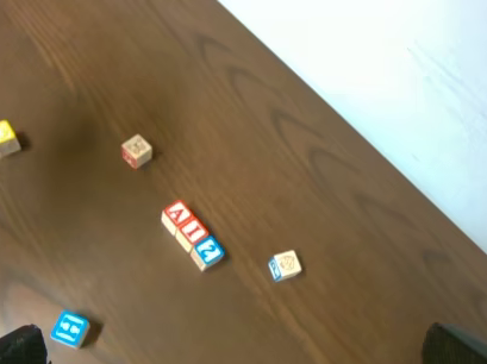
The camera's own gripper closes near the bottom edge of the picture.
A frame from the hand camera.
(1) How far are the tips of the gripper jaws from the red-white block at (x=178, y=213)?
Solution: About 0.416 meters.
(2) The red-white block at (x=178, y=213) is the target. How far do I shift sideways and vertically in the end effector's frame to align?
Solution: 0.069 meters to the left, then 0.139 meters down.
